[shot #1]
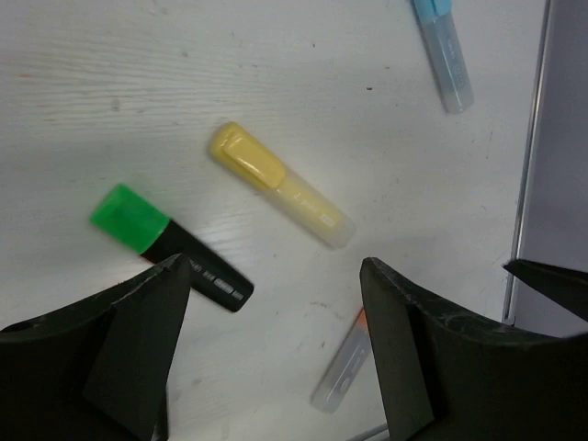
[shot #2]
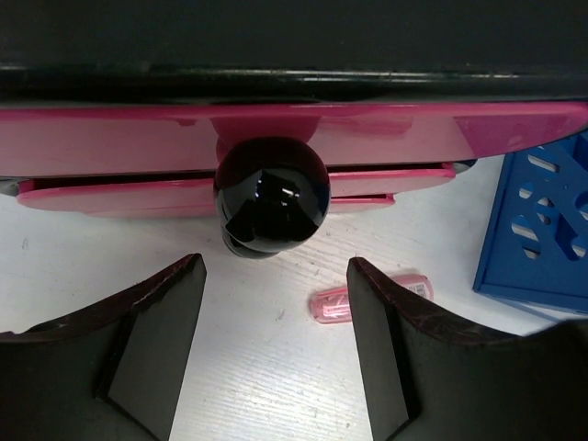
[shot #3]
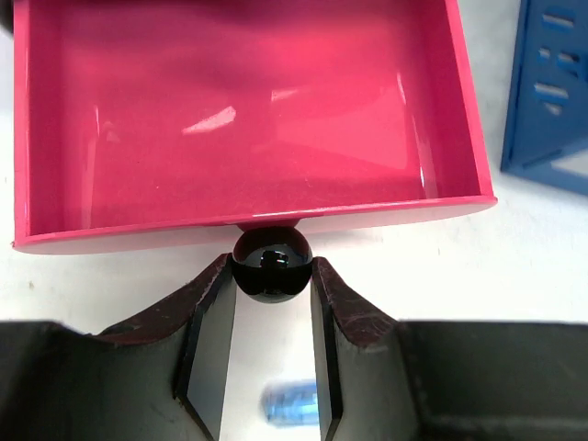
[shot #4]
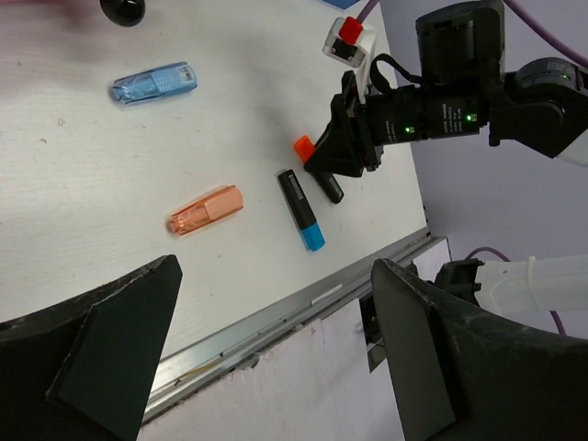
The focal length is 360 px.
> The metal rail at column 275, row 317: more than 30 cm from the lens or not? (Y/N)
Y
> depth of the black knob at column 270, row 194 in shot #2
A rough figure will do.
It's 9 cm away.
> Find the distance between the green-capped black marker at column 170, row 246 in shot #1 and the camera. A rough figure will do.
Somewhere near 20 cm.
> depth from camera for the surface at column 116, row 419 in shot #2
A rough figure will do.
8 cm or so.
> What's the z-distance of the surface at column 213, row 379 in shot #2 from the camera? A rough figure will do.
Close to 23 cm.
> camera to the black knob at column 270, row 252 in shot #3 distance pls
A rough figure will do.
It's about 13 cm away.
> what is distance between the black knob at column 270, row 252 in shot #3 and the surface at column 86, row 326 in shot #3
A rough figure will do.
Just about 15 cm.
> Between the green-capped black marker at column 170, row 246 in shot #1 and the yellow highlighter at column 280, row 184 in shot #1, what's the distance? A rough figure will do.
~7 cm
